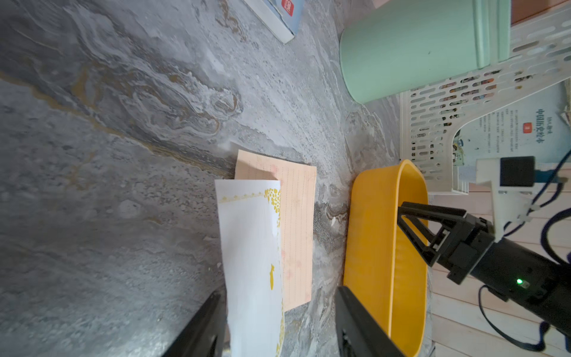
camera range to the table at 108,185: 4.2 inches
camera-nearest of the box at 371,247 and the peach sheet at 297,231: the peach sheet
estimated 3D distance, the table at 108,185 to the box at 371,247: 9.9 inches
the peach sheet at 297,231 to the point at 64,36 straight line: 7.9 inches
